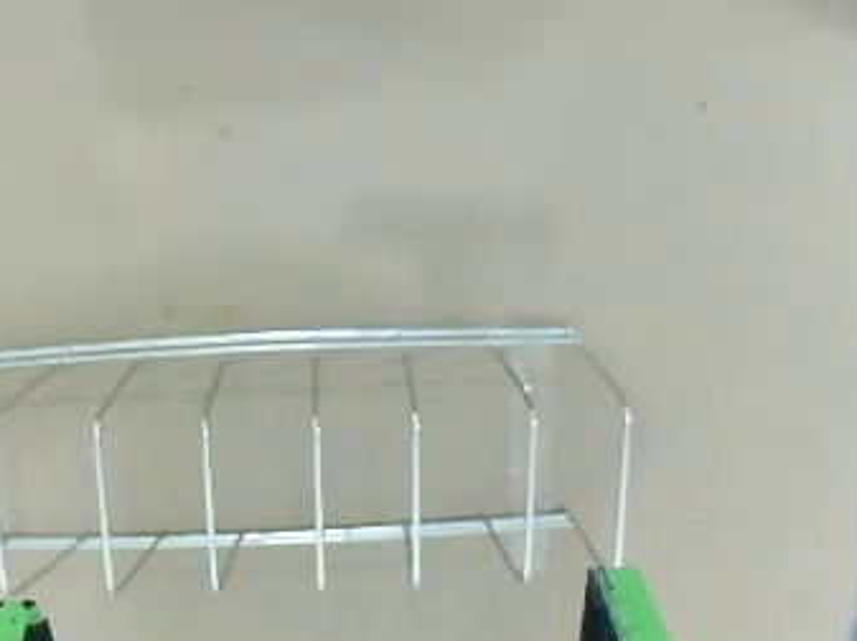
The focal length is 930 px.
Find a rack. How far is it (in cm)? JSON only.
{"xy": [214, 451], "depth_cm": 41.1}
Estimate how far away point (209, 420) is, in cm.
40.8
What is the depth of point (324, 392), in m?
0.404
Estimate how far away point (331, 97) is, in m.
0.377
